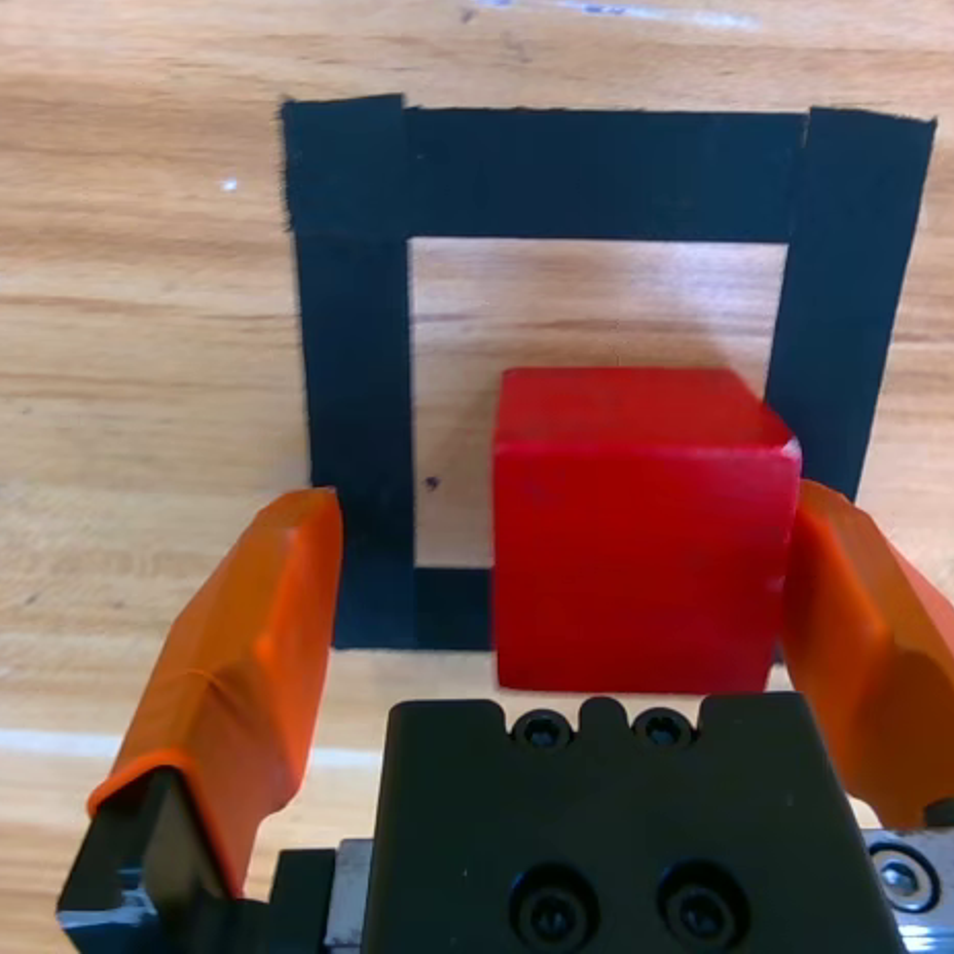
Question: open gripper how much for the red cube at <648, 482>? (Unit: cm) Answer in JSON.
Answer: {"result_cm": 3.9}

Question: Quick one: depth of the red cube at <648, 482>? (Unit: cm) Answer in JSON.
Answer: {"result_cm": 10.5}

